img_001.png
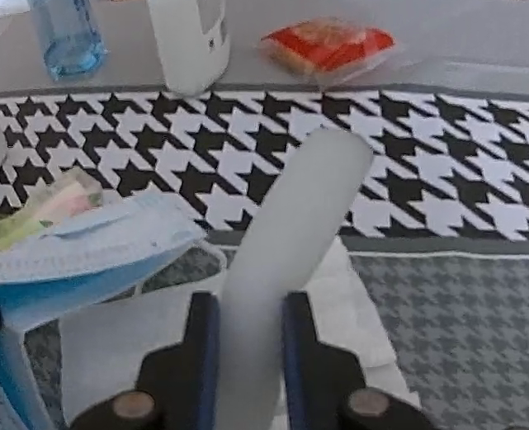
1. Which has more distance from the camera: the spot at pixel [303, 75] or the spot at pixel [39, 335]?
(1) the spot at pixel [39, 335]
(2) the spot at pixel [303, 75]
(2)
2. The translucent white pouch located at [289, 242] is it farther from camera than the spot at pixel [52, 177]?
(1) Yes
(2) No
(2)
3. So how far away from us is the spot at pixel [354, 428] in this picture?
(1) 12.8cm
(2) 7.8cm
(2)
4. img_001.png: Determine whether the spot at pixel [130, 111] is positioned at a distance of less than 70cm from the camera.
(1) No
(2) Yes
(2)
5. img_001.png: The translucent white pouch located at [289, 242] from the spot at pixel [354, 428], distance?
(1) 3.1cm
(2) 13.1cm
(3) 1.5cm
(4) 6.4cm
(4)
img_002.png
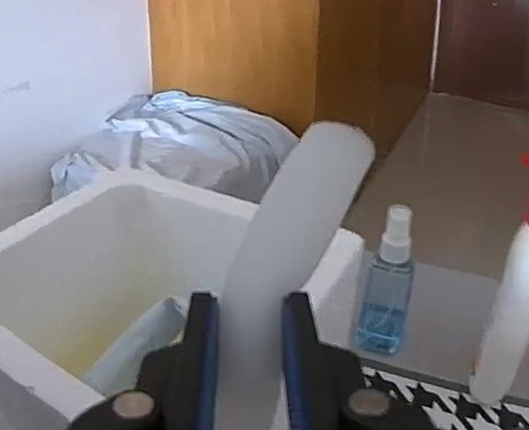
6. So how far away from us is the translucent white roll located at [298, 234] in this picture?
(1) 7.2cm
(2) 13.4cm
(2)
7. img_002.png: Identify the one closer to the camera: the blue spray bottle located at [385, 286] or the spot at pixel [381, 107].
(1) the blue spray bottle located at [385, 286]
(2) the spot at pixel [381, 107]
(1)
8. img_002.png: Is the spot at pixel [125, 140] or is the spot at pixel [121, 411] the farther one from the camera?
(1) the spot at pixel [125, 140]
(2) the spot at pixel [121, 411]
(1)
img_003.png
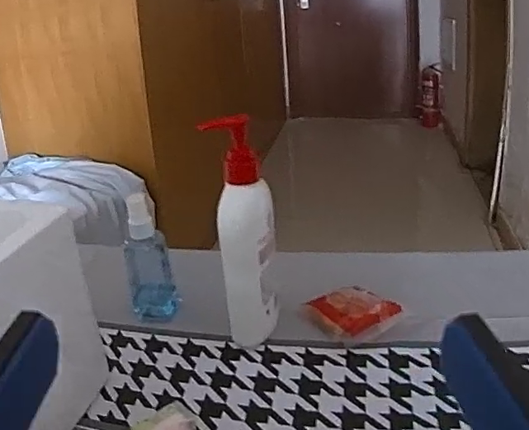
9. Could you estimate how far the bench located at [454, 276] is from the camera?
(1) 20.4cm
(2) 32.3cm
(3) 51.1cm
(3)
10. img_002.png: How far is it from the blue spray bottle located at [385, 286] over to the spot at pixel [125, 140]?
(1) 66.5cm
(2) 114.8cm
(2)
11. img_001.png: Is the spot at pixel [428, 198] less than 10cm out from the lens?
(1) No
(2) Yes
(1)
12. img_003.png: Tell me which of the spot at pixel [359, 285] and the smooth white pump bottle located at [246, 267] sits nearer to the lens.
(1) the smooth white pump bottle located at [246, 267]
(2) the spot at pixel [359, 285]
(1)
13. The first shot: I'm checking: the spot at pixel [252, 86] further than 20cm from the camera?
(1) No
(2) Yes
(2)
